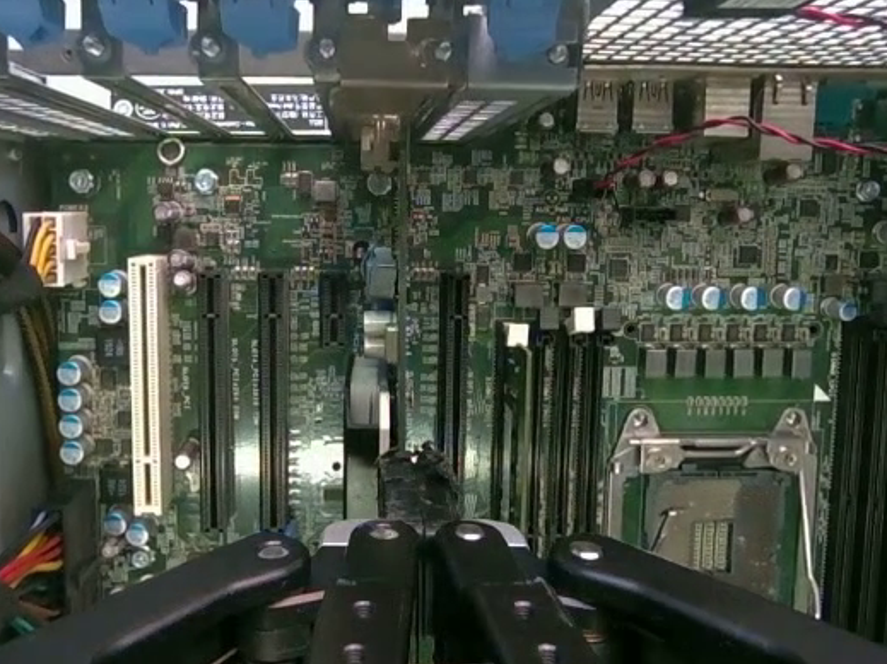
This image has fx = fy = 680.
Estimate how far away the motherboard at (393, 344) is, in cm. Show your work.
True span ≈ 27.4 cm
Opposite edges: (60, 333), (843, 361)
Apparent span = √((843 - 60)² + (361 - 333)²) = 784 px
Distance = focal length × true span / apparent span = 680 × 27.4 / 784 = 23.8 cm
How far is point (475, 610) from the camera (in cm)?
8.3
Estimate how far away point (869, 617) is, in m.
0.244
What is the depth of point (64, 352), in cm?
22.8
